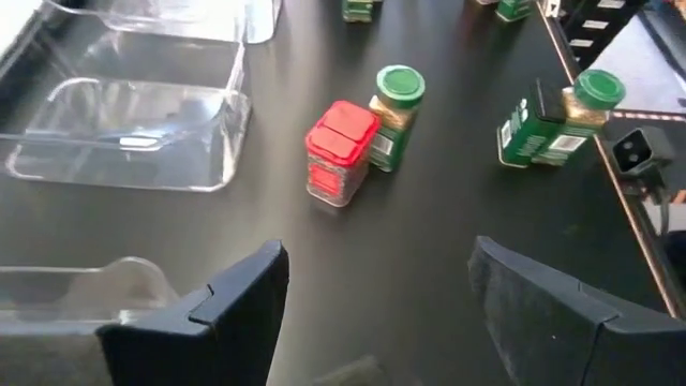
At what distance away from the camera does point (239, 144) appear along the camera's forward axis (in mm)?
387

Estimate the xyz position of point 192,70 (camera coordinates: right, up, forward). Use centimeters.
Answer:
(-19.6, 16.1, 43.9)

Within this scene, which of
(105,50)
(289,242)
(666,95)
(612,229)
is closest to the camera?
(289,242)

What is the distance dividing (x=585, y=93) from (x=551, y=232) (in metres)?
0.142

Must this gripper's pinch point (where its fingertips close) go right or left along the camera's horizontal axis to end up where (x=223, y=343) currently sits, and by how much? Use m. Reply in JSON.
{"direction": "left", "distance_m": 0.032}

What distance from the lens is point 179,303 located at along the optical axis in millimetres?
66

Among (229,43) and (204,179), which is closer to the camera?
(204,179)

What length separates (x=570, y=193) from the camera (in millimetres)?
394

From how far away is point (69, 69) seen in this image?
1.388ft

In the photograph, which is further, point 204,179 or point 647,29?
point 647,29

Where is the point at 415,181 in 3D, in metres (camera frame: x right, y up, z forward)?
(0.076, 0.016, 0.384)

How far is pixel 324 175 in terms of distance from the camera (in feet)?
1.046

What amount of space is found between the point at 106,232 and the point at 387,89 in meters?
0.293

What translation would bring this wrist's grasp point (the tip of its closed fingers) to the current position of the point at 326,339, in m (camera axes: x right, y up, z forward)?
(-0.027, -0.103, 0.186)

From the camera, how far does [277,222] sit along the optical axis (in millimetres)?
345

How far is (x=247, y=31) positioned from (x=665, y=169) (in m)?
0.541

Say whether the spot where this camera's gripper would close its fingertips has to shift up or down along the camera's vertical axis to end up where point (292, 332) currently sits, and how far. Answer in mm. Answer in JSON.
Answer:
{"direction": "down", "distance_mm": 97}

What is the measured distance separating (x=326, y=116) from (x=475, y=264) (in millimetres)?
231

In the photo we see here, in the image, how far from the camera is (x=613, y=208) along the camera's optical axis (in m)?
0.389

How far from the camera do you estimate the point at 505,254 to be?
91mm

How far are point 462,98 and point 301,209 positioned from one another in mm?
265

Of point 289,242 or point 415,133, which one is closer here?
point 289,242

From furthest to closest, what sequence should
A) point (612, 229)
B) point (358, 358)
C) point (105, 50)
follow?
point (105, 50) → point (612, 229) → point (358, 358)

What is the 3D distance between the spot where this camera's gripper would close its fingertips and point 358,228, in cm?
24.1

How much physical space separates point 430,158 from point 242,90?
242 mm

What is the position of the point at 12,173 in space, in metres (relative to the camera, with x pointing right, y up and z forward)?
(-0.337, 0.024, 0.347)

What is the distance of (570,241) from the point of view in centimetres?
36.3
